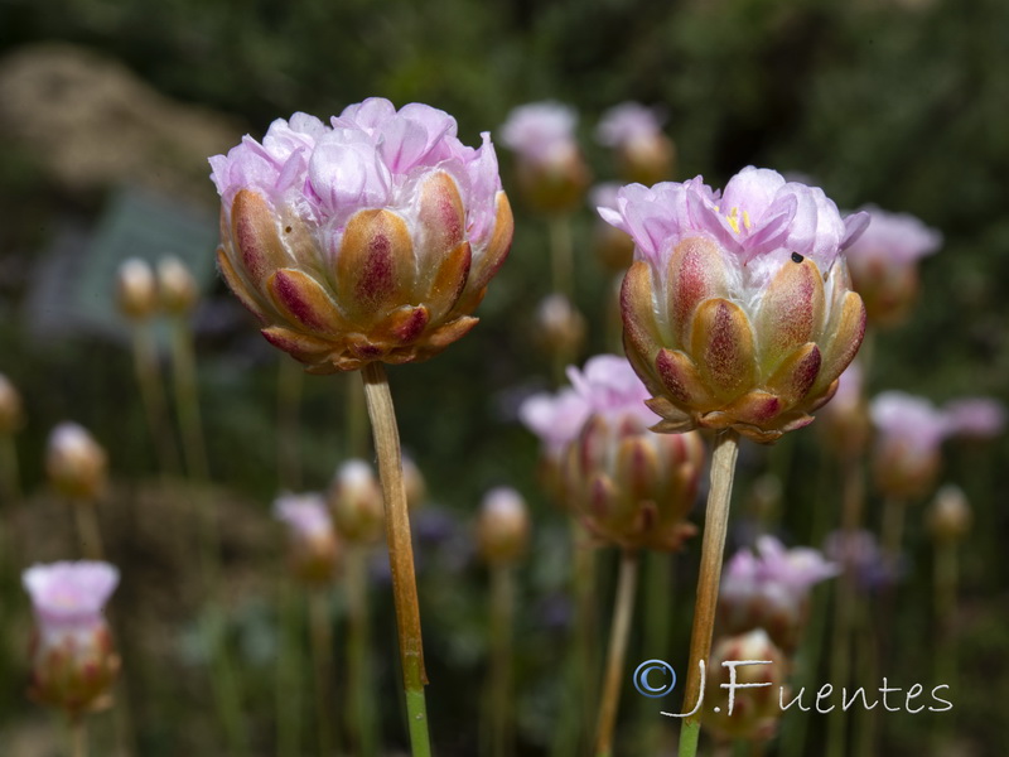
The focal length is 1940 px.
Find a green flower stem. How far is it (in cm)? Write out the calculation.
Pixel: (153, 396)
Edge pixels: (139, 322), (168, 473)
Span in pixels = sqrt((168 - 139)**2 + (473 - 322)**2) = 154 px
True span ~ 2.8 cm
Depth = focal length * true span / span in pixels = 1940 * 2.8 / 154 = 35.3 cm
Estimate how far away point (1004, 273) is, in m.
0.386
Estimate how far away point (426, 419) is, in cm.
43.0
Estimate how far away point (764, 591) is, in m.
0.206
